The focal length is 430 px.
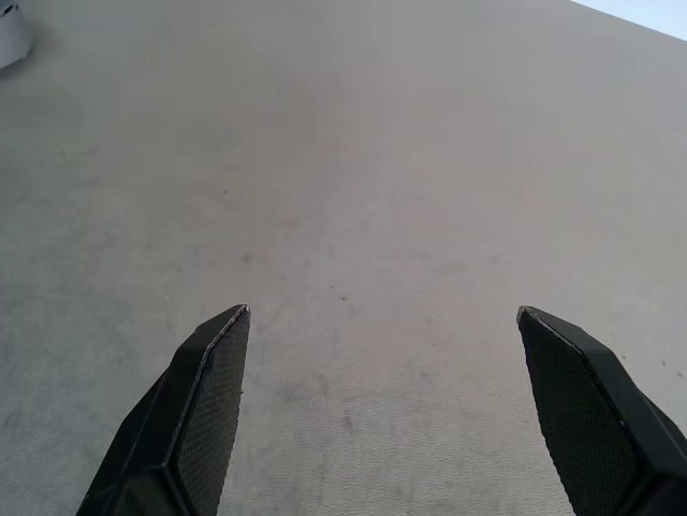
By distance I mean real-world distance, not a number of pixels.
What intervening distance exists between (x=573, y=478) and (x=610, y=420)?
0.66 inches

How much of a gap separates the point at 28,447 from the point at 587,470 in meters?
0.152

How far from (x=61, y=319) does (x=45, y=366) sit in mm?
19

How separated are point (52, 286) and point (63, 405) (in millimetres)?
53

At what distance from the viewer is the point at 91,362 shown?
0.145 m

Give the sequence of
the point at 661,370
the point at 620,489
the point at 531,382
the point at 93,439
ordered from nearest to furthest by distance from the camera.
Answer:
the point at 620,489, the point at 531,382, the point at 93,439, the point at 661,370

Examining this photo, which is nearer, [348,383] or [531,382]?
[531,382]

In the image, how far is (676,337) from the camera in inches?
7.40

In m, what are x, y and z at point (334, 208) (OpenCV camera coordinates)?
(-0.001, -0.025, 0.215)

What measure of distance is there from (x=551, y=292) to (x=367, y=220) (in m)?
0.093

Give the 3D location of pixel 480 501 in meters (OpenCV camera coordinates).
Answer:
(0.046, 0.078, 0.133)

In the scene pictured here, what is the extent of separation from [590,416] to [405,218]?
15.1 centimetres

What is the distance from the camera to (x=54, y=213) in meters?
0.191

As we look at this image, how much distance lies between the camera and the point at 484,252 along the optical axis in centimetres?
20.8

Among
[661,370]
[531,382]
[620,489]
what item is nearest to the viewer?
[620,489]

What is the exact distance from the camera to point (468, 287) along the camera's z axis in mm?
193

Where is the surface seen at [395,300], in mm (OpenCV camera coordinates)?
(25, 18, 183)

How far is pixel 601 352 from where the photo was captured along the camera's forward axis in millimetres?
78

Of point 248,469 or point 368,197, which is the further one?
point 368,197

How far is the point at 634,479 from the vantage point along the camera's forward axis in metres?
0.063

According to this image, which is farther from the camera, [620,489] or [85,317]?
[85,317]

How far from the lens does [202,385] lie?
7.5cm

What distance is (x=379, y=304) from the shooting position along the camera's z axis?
18.0 cm
